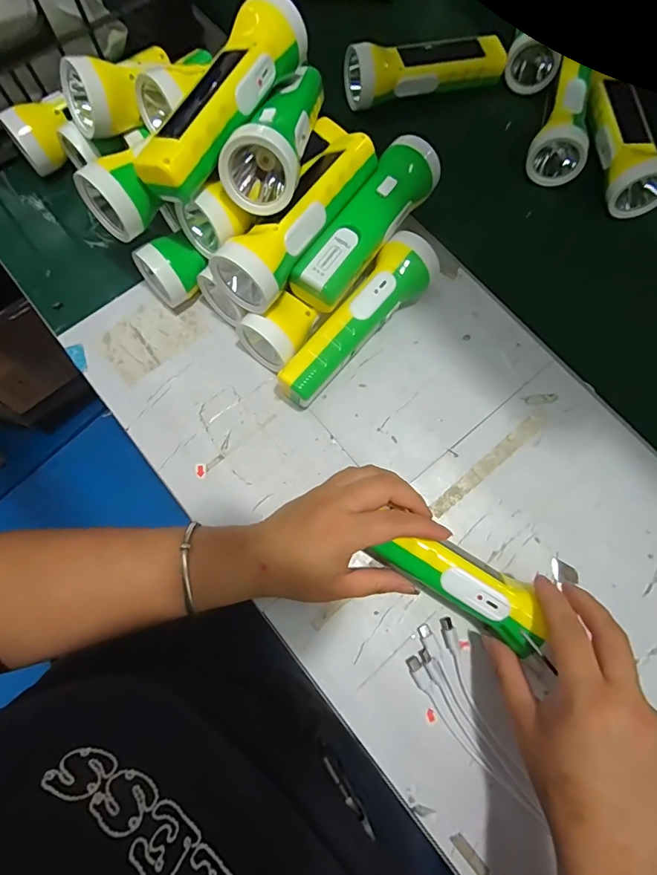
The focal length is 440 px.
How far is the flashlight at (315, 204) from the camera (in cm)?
33.0
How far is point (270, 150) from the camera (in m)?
0.307
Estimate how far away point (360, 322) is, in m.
0.347
